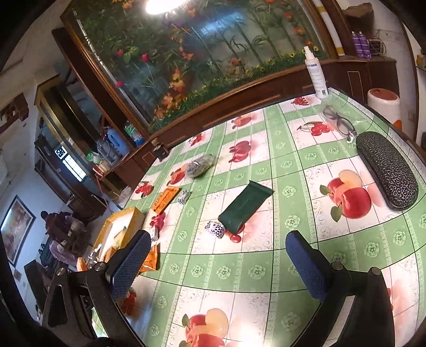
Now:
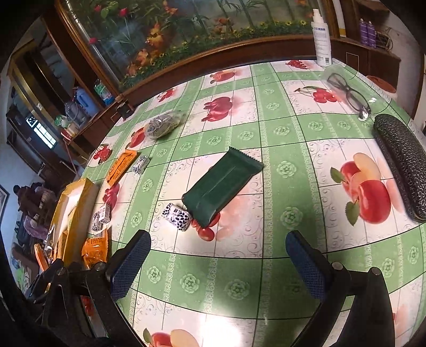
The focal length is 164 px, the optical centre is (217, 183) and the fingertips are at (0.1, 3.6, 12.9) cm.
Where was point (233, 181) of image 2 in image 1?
[253, 203]
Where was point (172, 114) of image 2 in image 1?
[205, 158]
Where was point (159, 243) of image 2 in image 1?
[201, 249]
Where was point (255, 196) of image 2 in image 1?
[268, 211]
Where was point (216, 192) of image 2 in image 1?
[241, 211]
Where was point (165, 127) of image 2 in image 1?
[201, 168]
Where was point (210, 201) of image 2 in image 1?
[238, 217]
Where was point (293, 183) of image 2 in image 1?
[293, 200]
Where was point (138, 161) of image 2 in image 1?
[181, 195]
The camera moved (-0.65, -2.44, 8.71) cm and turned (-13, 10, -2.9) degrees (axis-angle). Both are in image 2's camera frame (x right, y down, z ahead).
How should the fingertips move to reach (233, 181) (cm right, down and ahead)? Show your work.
In image 1: (253, 203)
Lens distortion: small
Corrected for the turn = (253, 203) rotated by (13, -10, 2.9) degrees = (224, 167)
Shift in y = 167 - 181 = -14 px
Pixels from centre = 167 - 183 = -16 px
Depth = (focal length × move down - pixels from centre × move ahead) / shift = (164 × (-2.44) - (-16) × 8.71) / (-14) = (-400.16 - (-139.36)) / (-14) = -260.8 / (-14) = 18.6 cm
Right of the camera = (x - centre x) × depth / focal length = (233 - 217) × 18.6 / 164 = 1.8 cm
Down from the camera = (y - centre y) × depth / focal length = (181 - 183) × 18.6 / 164 = -0.2 cm
Offset = (right, down, depth) - fingertips = (1.8, -0.2, 18.6) - (0.1, 3.6, 12.9) = (1.7, -3.8, 5.7) cm
Between the fingers? no
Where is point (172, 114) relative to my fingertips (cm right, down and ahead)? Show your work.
In image 1: (205, 158)
Lens distortion: small
Corrected for the turn = (205, 158) rotated by (13, -10, 2.9) degrees = (176, 115)
Shift in x = 176 - 172 = 4 px, too small to triangulate
Depth by eye ≈ 29.1 cm
Right of the camera ≈ -8.8 cm
Down from the camera ≈ -13.4 cm
Offset = (right, down, depth) - fingertips = (-8.8, -13.4, 29.1) - (0.1, 3.6, 12.9) = (-8.9, -17.0, 16.2) cm
Between the fingers? no
